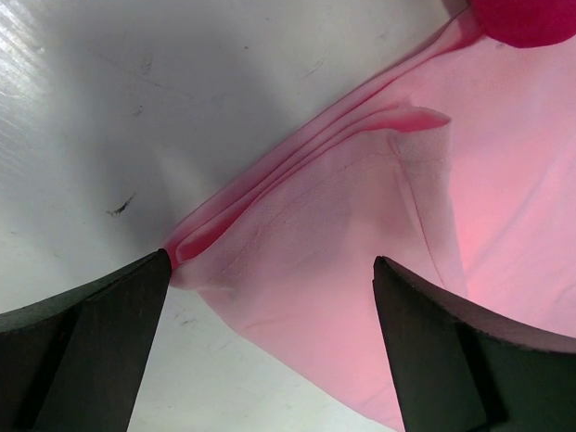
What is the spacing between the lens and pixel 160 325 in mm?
187

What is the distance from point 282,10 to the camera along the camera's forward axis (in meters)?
0.115

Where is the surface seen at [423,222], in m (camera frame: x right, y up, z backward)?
(0.071, -0.003, -0.190)

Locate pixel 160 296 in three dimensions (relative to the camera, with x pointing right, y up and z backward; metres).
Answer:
(-0.050, -0.031, -0.141)

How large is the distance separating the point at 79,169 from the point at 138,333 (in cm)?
6.1

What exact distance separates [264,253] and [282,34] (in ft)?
0.313

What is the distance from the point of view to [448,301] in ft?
0.310

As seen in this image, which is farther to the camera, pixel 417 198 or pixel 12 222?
pixel 417 198

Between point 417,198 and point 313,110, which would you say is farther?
point 417,198

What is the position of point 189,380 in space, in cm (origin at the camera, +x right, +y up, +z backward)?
(-6.2, -10.3, -22.5)

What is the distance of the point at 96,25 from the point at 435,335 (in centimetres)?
12.5

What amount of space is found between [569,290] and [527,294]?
0.050 m

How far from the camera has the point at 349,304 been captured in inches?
8.60

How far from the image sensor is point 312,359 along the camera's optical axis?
0.806ft

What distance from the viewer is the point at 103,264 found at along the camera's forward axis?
0.154 meters

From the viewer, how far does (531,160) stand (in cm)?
19.2

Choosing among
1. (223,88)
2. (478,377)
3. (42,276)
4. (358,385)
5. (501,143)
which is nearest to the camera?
(478,377)

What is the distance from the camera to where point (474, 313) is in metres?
0.087

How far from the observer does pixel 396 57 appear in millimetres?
136

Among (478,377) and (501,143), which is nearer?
(478,377)

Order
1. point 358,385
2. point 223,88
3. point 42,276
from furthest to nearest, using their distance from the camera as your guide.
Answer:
point 358,385, point 42,276, point 223,88

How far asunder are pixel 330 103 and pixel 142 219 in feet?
0.288

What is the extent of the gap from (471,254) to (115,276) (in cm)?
20.6
